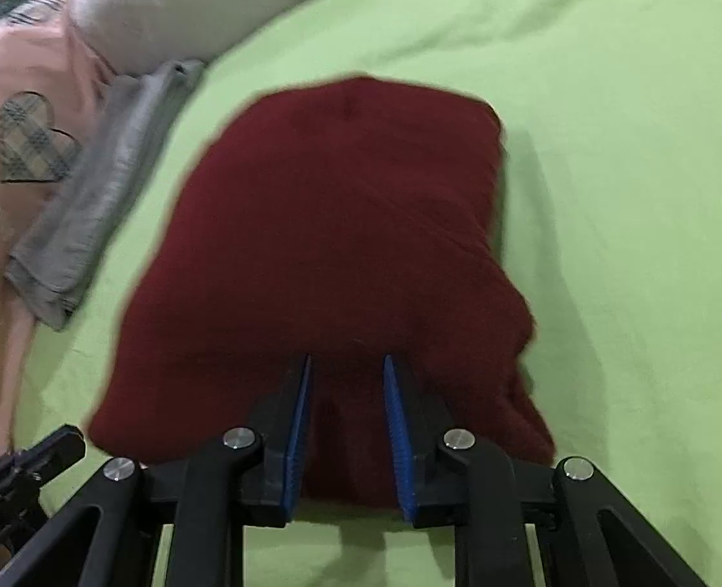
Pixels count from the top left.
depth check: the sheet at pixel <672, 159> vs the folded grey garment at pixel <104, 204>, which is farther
The folded grey garment is farther.
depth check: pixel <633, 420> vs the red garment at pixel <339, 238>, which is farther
The red garment at pixel <339, 238> is farther.
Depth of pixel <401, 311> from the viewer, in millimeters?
Pixel <401, 311> sits about 130 millimeters away.
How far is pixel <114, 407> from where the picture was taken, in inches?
The camera is 6.6 inches from pixel <114, 407>.
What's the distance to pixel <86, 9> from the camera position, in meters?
The depth is 0.475 meters.
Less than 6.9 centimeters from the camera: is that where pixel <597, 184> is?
Nope
